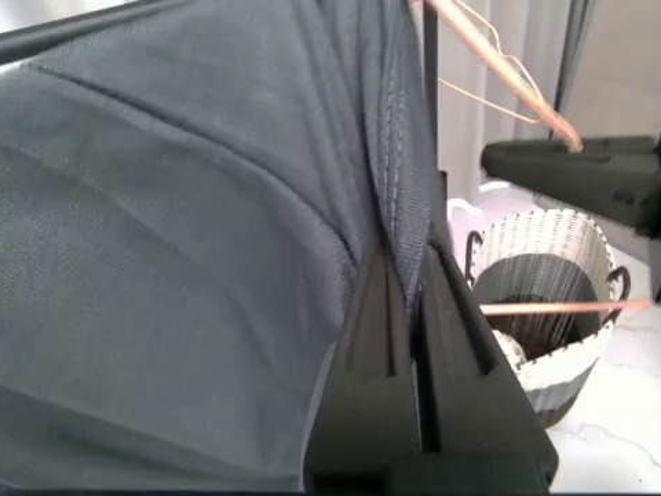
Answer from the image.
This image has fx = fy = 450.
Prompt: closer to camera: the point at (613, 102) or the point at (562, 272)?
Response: The point at (562, 272).

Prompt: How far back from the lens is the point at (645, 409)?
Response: 1.118 meters.

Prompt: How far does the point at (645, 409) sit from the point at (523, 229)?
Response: 0.583 meters.

